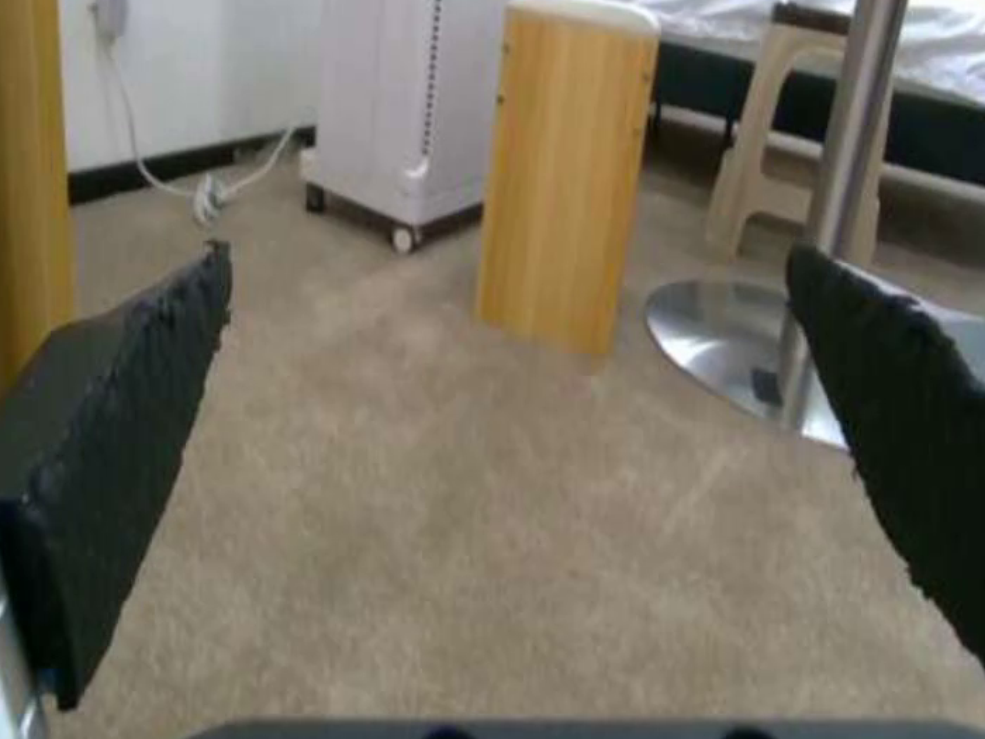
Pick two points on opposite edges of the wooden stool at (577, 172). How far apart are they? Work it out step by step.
Physical span ≈ 23.3 cm
Edges: (490, 160), (637, 181)
Span in pixels = √((637 − 490)² + (181 − 160)²) = 148 px
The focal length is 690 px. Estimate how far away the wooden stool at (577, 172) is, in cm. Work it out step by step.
Distance = focal length × physical span ÷ span in pixels = 690 × 23.3 ÷ 148 = 108.6 cm
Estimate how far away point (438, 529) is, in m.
0.780
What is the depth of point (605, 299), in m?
1.112
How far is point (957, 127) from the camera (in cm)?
197.4
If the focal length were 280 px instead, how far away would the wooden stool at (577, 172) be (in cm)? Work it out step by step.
Distance = focal length × physical span ÷ span in pixels = 280 × 23.3 ÷ 148 = 44.1 cm
